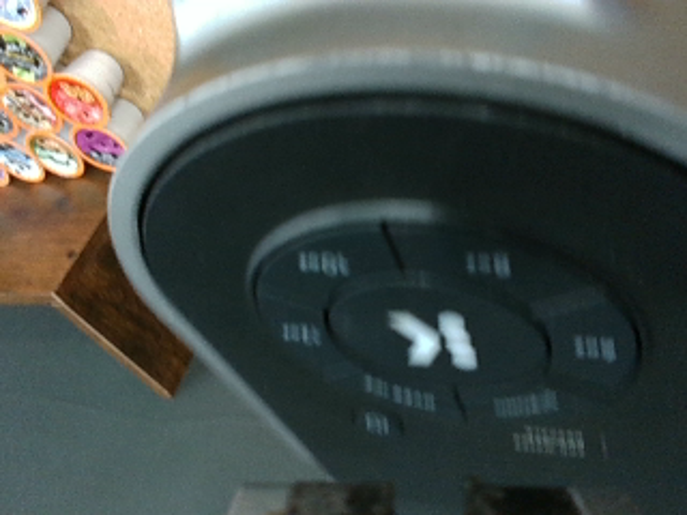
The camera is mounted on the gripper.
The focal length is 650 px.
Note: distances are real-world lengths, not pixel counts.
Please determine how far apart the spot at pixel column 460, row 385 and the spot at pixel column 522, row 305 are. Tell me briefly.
~0.033 m
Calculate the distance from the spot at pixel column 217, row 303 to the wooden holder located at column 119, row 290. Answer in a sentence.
It comes to 0.441 m.
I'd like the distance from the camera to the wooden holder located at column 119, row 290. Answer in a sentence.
Its depth is about 0.533 m.
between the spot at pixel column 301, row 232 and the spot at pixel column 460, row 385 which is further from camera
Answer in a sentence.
The spot at pixel column 460, row 385, it's more distant.
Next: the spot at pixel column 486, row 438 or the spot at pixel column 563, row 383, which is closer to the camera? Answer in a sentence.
The spot at pixel column 563, row 383 is closer to the camera.
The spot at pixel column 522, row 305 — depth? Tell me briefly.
0.101 m or so.
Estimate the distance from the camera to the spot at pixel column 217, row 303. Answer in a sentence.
It's about 0.125 m away.
